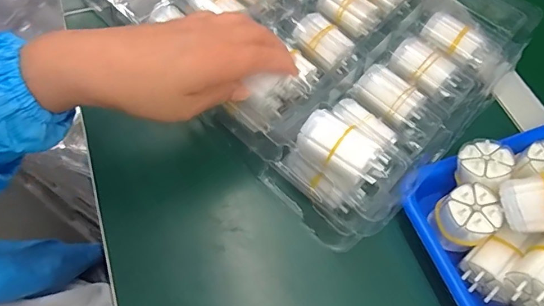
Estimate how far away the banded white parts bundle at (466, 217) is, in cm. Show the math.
Opposite edges: (436, 234), (498, 200)
Physical size: about 5.4 cm
Size in the image = sqrt((498 - 436)^2 + (234 - 200)^2) = 71 px
Focal length: about 430 px
Depth = focal length * physical size / size in the image = 430 * 5.4 / 71 = 32.7 cm
